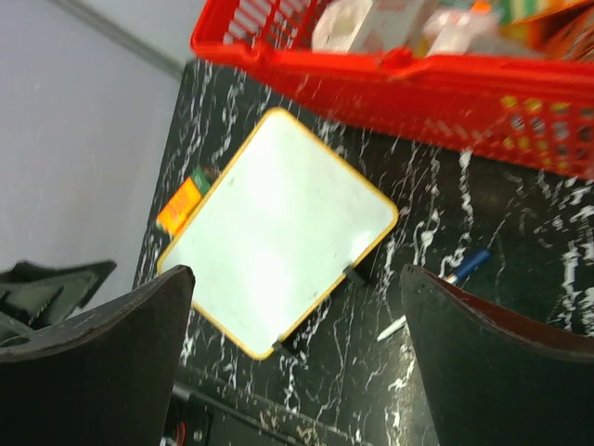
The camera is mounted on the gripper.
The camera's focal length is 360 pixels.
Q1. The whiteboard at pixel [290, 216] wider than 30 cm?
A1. No.

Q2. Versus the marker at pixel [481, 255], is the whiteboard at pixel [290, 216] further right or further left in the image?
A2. left

